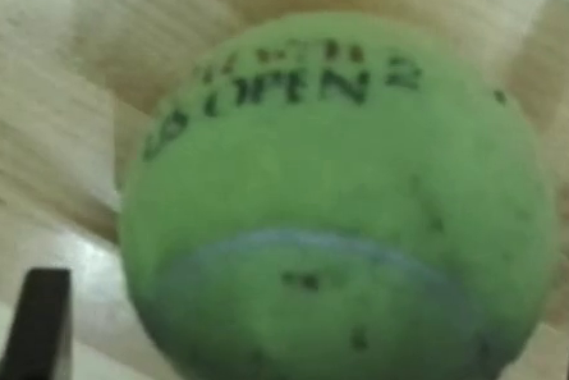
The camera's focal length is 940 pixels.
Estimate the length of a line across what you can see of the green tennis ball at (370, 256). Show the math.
Real span ≈ 6.1 cm
Endpoints: (164, 101), (510, 362)
Apparent span = √((510 − 164)² + (362 − 101)²) = 433 px
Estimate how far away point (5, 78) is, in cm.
18.5
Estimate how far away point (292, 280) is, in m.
0.118
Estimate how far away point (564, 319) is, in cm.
18.7
